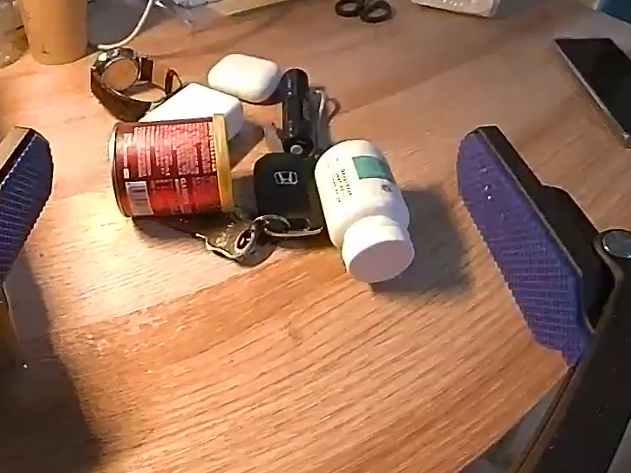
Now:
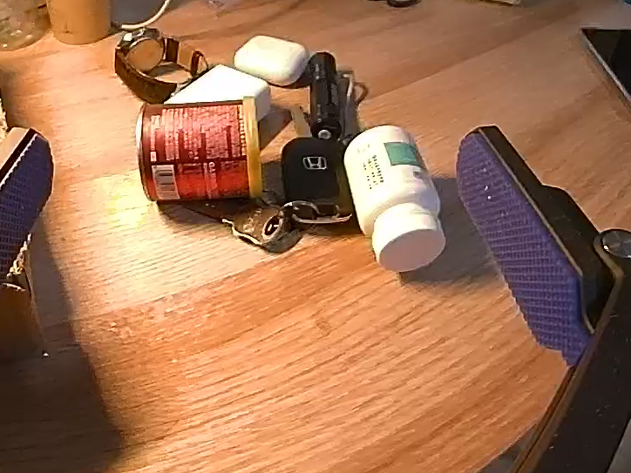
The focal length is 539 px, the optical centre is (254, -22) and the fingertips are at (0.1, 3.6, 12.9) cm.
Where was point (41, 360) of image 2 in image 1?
[20, 372]
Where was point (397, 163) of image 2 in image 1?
[365, 177]
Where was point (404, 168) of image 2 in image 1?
[372, 181]
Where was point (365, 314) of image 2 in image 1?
[336, 324]
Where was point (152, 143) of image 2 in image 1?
[124, 160]
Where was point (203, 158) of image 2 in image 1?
[174, 175]
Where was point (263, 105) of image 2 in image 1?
[235, 122]
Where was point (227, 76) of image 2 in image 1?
[201, 94]
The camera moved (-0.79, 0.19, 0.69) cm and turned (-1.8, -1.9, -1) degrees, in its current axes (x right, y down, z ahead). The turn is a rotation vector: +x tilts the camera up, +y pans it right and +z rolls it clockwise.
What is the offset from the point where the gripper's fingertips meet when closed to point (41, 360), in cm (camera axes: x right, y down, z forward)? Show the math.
Match in image 1: (20, 372)
Lens distortion: too large to triangulate
Depth by eye: about 17.5 cm
Right of the camera: about -9.2 cm
Down from the camera: about 16.4 cm
Offset = (right, down, depth) - fingertips = (-9.2, 16.4, 17.5) - (0.1, 3.6, 12.9) = (-9.3, 12.8, 4.6) cm
Between the fingers? no
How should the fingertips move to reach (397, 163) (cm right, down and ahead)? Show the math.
Match in image 1: (365, 177)
Lens distortion: too large to triangulate
Depth by eye: about 25.2 cm
Right of the camera: about 7.2 cm
Down from the camera: about 9.3 cm
Offset = (right, down, depth) - fingertips = (7.2, 9.3, 25.2) - (0.1, 3.6, 12.9) = (7.1, 5.7, 12.3) cm
Between the fingers? no
